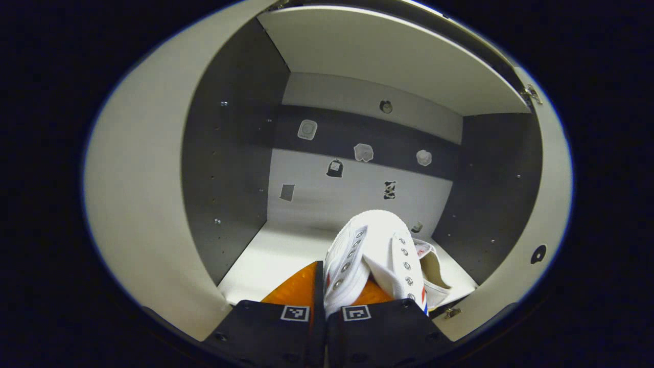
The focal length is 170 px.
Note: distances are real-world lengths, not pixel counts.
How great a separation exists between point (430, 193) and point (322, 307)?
1.318 ft

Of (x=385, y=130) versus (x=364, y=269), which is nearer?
(x=364, y=269)

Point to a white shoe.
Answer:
(373, 239)

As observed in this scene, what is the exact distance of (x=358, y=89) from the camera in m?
0.263

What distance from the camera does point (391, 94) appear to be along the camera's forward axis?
261mm

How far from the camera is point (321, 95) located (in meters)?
0.270

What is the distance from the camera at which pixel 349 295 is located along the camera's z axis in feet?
0.245

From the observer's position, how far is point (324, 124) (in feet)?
0.963

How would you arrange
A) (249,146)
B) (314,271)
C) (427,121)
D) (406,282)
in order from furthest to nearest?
(427,121)
(249,146)
(314,271)
(406,282)

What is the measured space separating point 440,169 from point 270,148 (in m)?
0.395

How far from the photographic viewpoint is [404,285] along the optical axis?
0.249 feet

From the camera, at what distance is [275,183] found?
33.5 centimetres

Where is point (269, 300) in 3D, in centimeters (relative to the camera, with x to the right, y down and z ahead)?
(-3.2, 7.4, 6.8)

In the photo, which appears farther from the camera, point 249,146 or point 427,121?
point 427,121

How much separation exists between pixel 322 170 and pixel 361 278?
264mm

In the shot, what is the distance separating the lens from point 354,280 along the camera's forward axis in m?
0.086

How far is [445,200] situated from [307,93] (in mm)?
459

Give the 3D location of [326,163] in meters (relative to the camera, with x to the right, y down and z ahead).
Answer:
(0.001, -0.052, 0.324)
